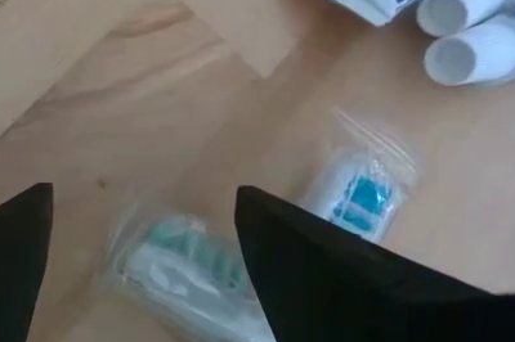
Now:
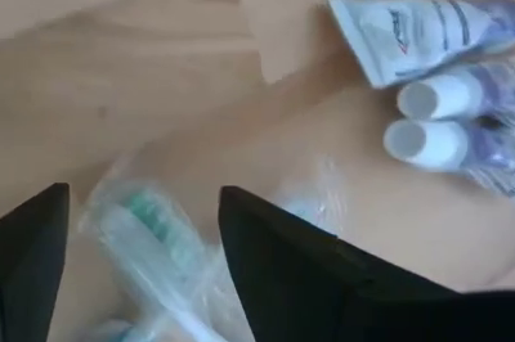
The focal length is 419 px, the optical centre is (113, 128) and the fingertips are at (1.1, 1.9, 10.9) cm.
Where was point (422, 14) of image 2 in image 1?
out of view
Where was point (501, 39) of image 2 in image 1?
out of view
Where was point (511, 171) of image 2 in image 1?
out of view
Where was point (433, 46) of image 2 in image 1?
out of view
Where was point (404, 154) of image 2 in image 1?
[460, 77]
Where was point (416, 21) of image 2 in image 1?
out of view
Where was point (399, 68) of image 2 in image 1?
out of view
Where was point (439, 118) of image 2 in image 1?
[478, 21]
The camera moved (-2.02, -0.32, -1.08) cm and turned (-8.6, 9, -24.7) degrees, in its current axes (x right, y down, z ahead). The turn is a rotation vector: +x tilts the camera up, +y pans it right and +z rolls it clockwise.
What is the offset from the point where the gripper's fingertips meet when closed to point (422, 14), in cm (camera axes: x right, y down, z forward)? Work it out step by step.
Same point in image 1: out of view, so can't triangulate
Estimated depth ≈ 14.9 cm
Right of the camera ≈ 11.2 cm
Down from the camera ≈ -4.1 cm
From the fingertips = (right, down, depth) − fingertips = (11.2, -4.1, 14.9) − (1.1, 1.9, 10.9) = (10.1, -6.0, 4.0) cm
Between the fingers? no
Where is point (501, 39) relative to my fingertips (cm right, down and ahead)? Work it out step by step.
Same point in image 1: out of view, so can't triangulate
Estimated depth ≈ 15.8 cm
Right of the camera ≈ 14.8 cm
Down from the camera ≈ -3.4 cm
From the fingertips = (right, down, depth) − fingertips = (14.8, -3.4, 15.8) − (1.1, 1.9, 10.9) = (13.7, -5.3, 4.9) cm
Between the fingers? no
